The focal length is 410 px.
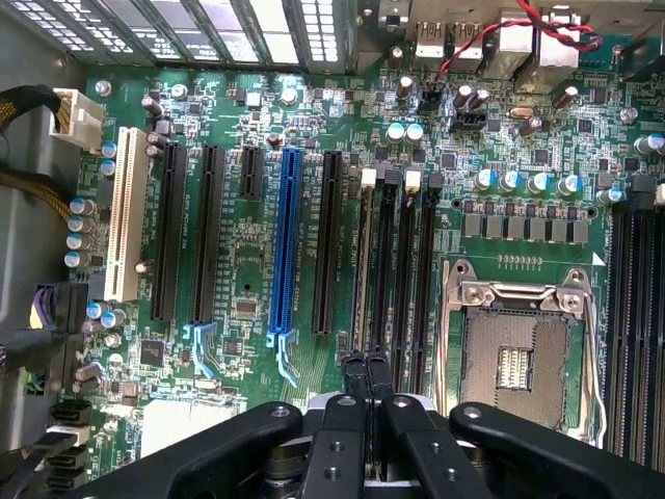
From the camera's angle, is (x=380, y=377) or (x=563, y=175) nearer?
(x=380, y=377)

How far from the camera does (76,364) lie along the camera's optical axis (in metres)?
0.21

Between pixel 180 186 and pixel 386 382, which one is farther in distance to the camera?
pixel 180 186

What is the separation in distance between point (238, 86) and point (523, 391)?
20.9 cm

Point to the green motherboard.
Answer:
(249, 239)

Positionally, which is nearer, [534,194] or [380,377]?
[380,377]

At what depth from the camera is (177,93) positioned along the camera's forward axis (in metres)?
0.21

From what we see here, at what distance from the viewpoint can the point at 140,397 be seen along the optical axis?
21.0cm

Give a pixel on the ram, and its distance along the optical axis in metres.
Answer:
[365, 259], 0.201 metres

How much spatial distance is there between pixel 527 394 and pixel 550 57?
15.5 centimetres

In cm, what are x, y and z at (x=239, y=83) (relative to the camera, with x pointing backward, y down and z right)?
(-21.2, -8.9, -4.8)

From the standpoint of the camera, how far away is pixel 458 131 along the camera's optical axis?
0.20 m

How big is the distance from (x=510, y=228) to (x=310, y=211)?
0.323 feet

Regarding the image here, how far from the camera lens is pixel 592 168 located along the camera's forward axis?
20.1cm

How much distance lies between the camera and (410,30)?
195mm

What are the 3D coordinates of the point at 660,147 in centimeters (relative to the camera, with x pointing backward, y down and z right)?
(-19.3, -5.1, 15.6)

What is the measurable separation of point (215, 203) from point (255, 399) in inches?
3.99

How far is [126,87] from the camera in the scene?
21.5cm

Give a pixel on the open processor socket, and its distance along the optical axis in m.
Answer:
(515, 360), 0.198 m

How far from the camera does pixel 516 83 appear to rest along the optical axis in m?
0.20
